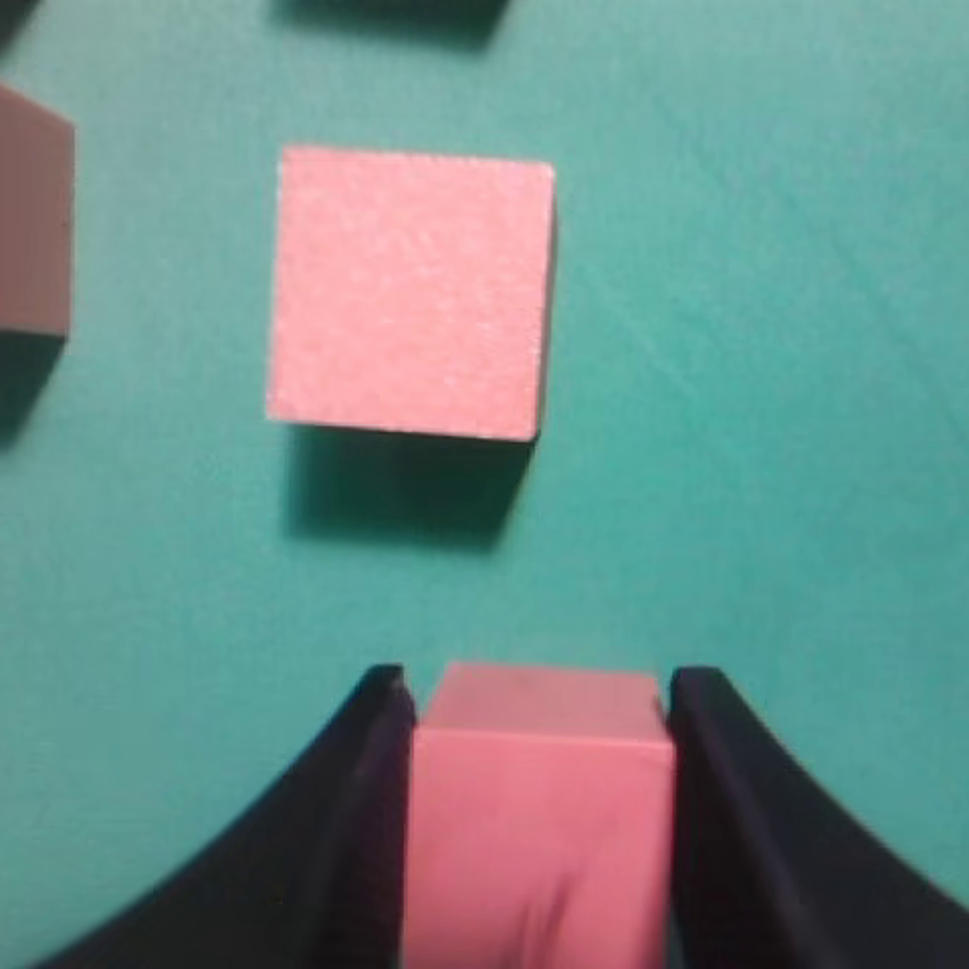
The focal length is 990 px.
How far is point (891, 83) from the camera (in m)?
0.138
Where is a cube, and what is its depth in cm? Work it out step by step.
Location: (537, 828)
Opposite edges: (409, 814), (673, 827)
Size in pixels = √((673 - 409)² + (827 - 814)²) = 264 px
Actual size ≈ 2.7 cm
Depth = focal length · actual size / size in pixels = 990 · 2.7 / 264 = 10.1 cm
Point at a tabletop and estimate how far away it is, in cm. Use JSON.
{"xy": [865, 404], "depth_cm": 14.1}
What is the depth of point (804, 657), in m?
0.142
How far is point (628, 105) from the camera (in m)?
0.137
